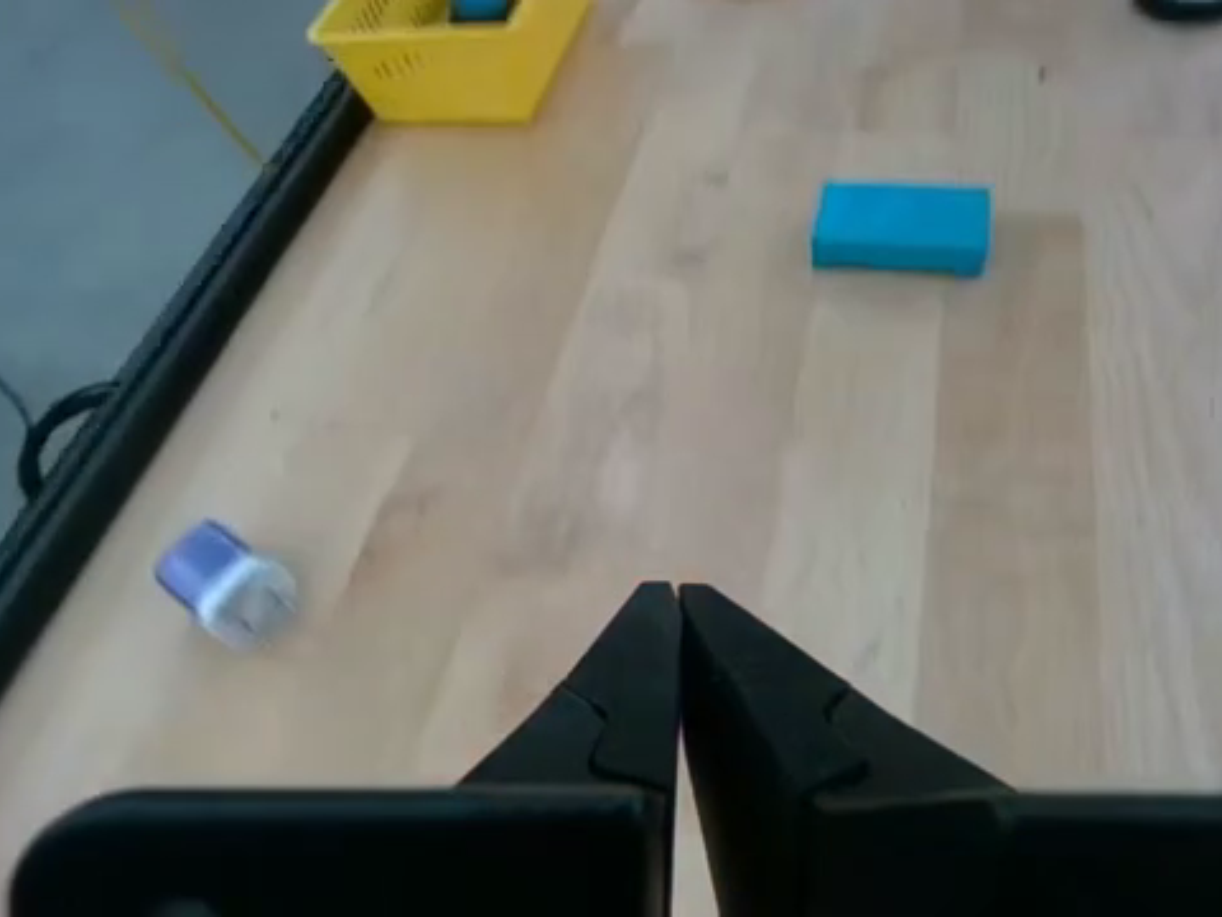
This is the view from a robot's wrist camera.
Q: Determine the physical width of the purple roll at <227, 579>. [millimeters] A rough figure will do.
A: I'd say 29 mm.
